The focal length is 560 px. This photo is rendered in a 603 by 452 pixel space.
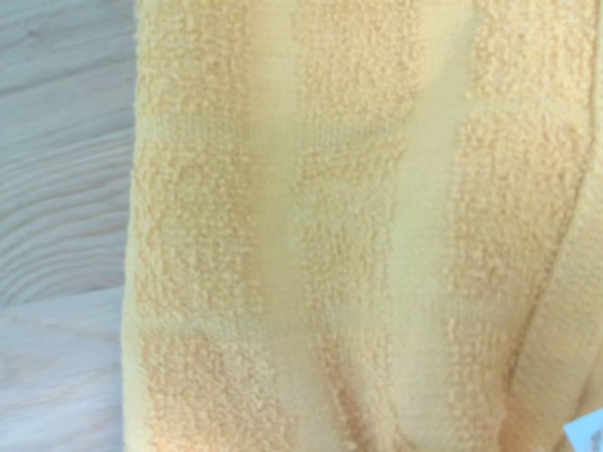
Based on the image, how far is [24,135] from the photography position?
0.187 metres
